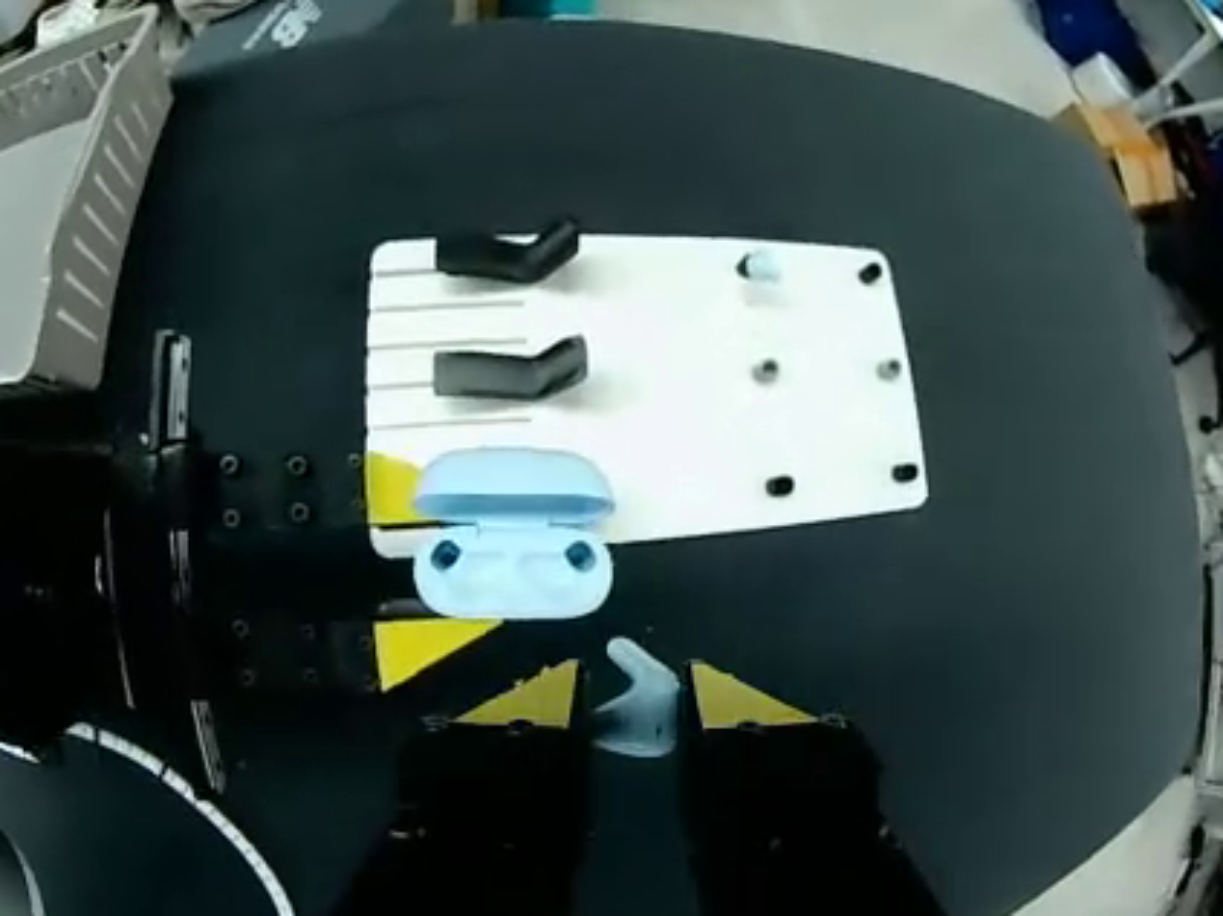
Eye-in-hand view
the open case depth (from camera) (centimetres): 14.7
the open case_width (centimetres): 3.9
